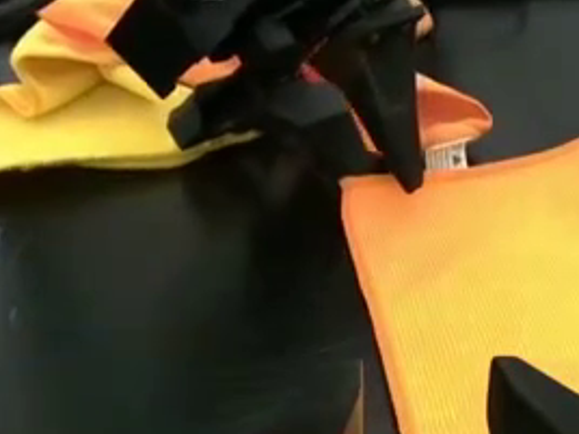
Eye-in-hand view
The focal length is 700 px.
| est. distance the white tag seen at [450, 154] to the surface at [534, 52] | 153mm |
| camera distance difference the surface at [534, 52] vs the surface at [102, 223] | 111mm |
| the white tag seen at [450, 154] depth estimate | 353mm |
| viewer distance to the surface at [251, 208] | 344mm |
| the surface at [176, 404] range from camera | 250mm |
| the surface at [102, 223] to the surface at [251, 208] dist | 72mm |
